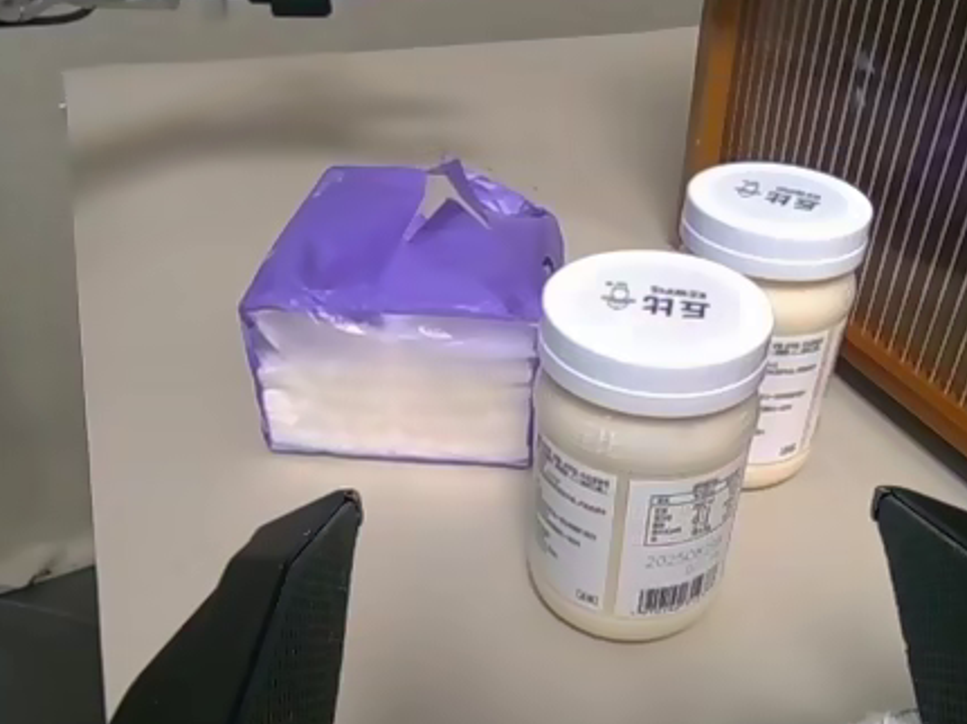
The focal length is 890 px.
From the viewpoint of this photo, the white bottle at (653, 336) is 0.201 metres away.
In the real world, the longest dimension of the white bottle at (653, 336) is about 0.102 metres.
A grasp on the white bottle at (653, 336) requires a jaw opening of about 0.051 metres.
